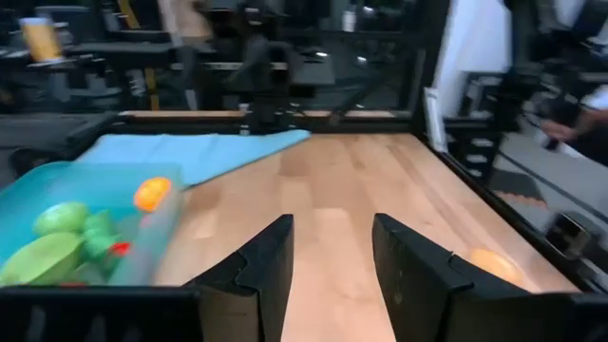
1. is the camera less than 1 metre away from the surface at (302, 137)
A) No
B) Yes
B)
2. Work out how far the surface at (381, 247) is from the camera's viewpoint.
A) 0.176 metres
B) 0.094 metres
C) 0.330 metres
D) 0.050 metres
B)
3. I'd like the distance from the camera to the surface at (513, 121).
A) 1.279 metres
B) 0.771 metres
B)
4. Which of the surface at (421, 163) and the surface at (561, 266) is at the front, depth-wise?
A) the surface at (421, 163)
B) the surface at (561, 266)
B)
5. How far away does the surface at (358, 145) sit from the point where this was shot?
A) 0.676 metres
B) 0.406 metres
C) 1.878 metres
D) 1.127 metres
A)
